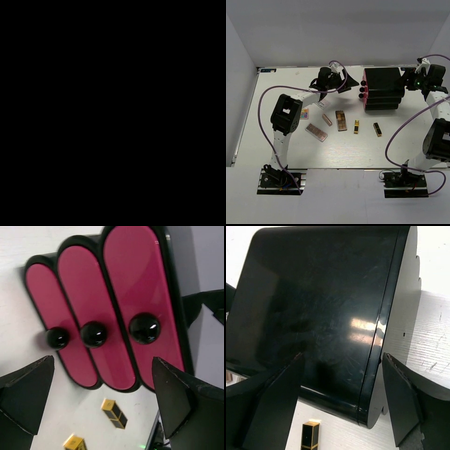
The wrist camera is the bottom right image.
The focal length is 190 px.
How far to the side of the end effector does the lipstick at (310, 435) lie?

0.066 m to the left

